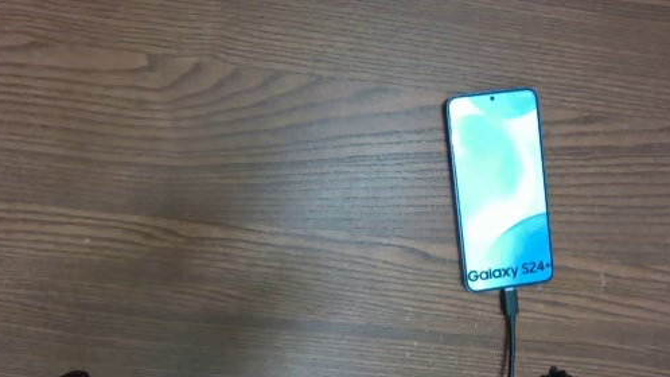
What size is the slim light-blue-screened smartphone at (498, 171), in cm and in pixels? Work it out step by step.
Real span ≈ 15.4 cm
Opposite edges: (490, 93), (510, 286)
Apparent span = √((510 - 490)² + (286 - 93)²) = 194 px
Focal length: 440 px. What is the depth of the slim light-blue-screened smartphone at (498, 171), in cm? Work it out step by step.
Depth = focal length × real span / apparent span = 440 × 15.4 / 194 = 34.9 cm
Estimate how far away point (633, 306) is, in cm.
37.3
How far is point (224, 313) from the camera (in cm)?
34.7
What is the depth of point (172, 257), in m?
0.342
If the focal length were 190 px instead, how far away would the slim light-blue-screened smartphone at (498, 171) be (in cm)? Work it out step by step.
Depth = focal length × real span / apparent span = 190 × 15.4 / 194 = 15.1 cm
